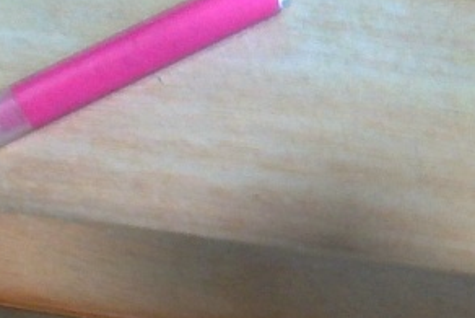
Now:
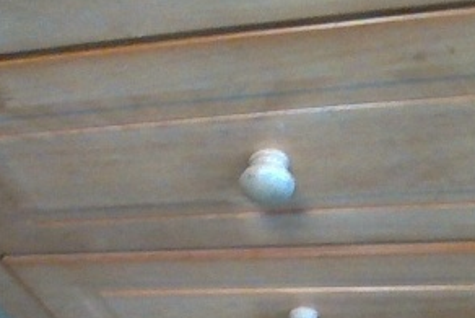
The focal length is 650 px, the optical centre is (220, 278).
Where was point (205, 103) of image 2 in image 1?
out of view
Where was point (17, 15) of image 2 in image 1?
out of view
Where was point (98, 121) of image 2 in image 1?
out of view
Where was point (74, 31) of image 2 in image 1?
out of view
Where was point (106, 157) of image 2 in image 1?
out of view
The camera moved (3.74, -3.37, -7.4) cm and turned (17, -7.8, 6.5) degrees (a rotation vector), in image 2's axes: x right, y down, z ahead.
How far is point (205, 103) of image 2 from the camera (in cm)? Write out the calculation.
Match in image 1: out of view, so can't triangulate
Depth by eye ≈ 27.4 cm
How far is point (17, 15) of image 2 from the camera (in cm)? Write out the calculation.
Match in image 1: out of view, so can't triangulate
Depth by eye ≈ 24.6 cm
